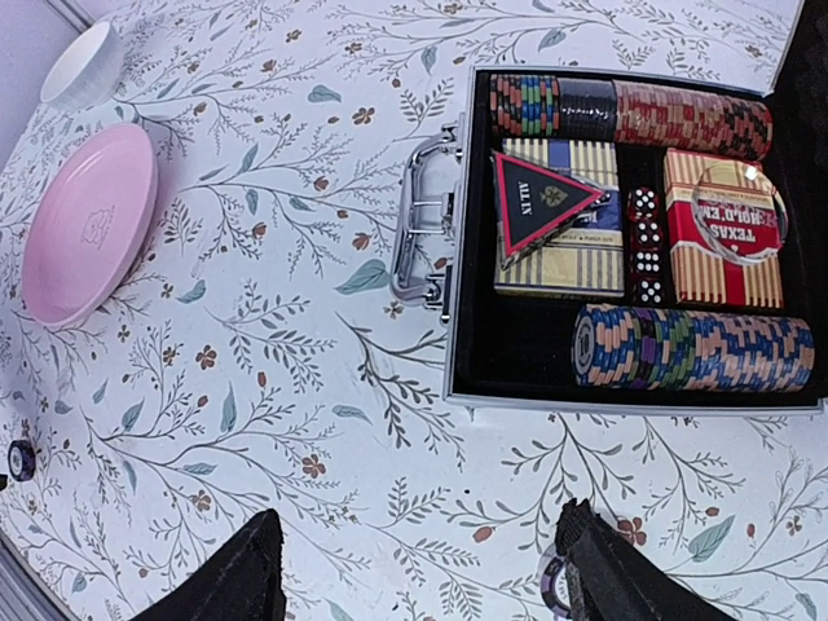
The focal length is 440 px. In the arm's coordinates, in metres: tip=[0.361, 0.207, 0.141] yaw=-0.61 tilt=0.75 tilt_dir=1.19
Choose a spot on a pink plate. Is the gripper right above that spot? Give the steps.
Pink plate: pixel (91, 225)
Where the gripper would land: (473, 477)
Error right in the picture ≈ -0.334 m
Error up in the picture ≈ 0.196 m
Picture right, in the arm's axes = (cos(yaw), sin(yaw)) = (cos(-0.61), sin(-0.61)) = (0.820, -0.573)
Picture up, in the arm's axes = (-sin(yaw), cos(yaw)) = (0.573, 0.820)
Move = error right × picture right + error up × picture up = -0.334 × (0.820, -0.573) + 0.196 × (0.573, 0.820) = (-0.162, 0.352) m
Goal = tip + move = (0.361, 0.207) + (-0.162, 0.352) = (0.199, 0.559) m
Length of the move = √((-0.162)² + 0.352²) = 0.387 m
Lined up (within 0.02 m)? 0.387 ≥ 0.02, so no
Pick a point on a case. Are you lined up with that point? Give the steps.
Case: pixel (510, 342)
Where the gripper would land: (473, 477)
Error right in the picture ≈ 0.022 m
Error up in the picture ≈ 0.068 m
Picture right, in the arm's axes = (cos(yaw), sin(yaw)) = (cos(-0.61), sin(-0.61)) = (0.820, -0.573)
Picture up, in the arm's axes = (-sin(yaw), cos(yaw)) = (0.573, 0.820)
Move = error right × picture right + error up × picture up = 0.022 × (0.820, -0.573) + 0.068 × (0.573, 0.820) = (0.057, 0.043) m
Goal = tip + move = (0.361, 0.207) + (0.057, 0.043) = (0.418, 0.250) m
Length of the move = √(0.057² + 0.043²) = 0.071 m
Lined up (within 0.02 m)? 0.071 ≥ 0.02, so no
